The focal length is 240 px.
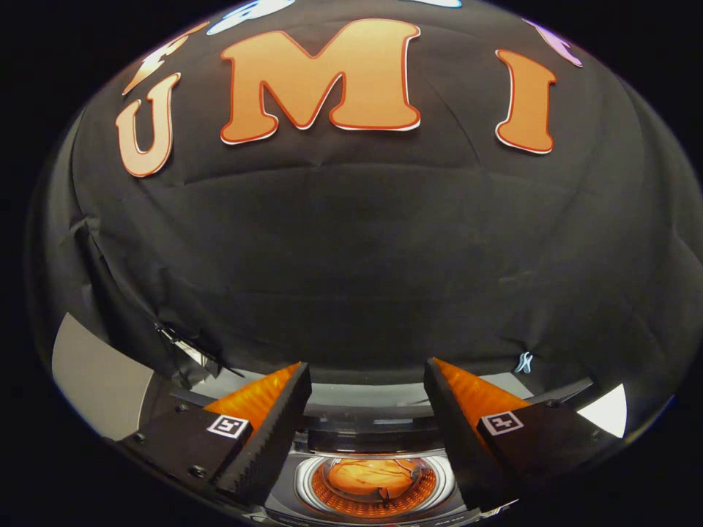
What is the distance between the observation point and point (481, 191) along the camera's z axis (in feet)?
1.428

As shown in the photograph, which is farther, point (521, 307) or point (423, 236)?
point (521, 307)

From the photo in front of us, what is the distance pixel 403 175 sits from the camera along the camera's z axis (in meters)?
0.427

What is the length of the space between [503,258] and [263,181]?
0.614m

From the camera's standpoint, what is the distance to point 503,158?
384 mm

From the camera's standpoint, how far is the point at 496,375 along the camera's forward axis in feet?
2.911

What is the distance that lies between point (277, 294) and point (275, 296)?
11mm

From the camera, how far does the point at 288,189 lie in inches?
17.79

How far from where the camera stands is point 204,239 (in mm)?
531

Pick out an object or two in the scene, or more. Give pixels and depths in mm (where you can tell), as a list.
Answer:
- black cloth wall (362, 256): 540 mm
- orange garment (371, 474)
- grey washing machine (362, 439)

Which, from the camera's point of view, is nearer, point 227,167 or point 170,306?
point 227,167

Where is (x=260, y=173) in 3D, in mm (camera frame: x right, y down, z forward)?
(-191, -213, 428)

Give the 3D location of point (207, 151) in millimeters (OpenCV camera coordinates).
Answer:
(-322, -280, 386)

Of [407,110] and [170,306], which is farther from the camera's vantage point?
[170,306]

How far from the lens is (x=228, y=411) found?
0.249 feet

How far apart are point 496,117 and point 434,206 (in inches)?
11.26

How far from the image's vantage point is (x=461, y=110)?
1.081ft

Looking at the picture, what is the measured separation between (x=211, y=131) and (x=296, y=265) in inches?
16.78
